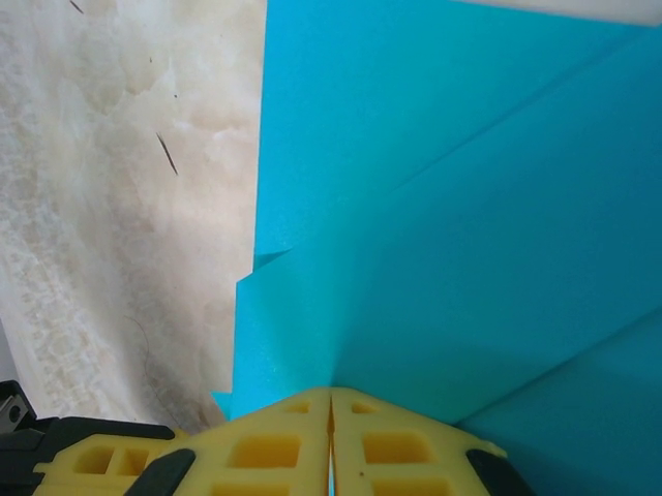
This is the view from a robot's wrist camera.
Question: Find the distance between the point at column 219, row 17 and the camera.
Answer: From where the picture was taken, the point at column 219, row 17 is about 8.6 centimetres away.

Question: Depth of the point at column 371, row 419 from the viewer?
Answer: From the viewpoint of this photo, the point at column 371, row 419 is 7.4 centimetres away.

Question: What is the distance between the point at column 21, row 31 and the point at column 418, row 236, measured point to point?
Answer: As the crow flies, the point at column 21, row 31 to the point at column 418, row 236 is 20.4 centimetres.

Question: Compute the norm of the vector from the point at column 334, row 280 to the point at column 286, row 290.
Answer: The distance of the point at column 334, row 280 from the point at column 286, row 290 is about 1.6 centimetres.

Question: What's the distance from my viewpoint to the point at column 492, row 280?
Answer: The distance from the camera to the point at column 492, row 280 is 6.1 centimetres.

Question: What depth would a depth sensor at the camera report for the point at column 418, row 236?
Answer: The range from the camera to the point at column 418, row 236 is 6.7 centimetres.

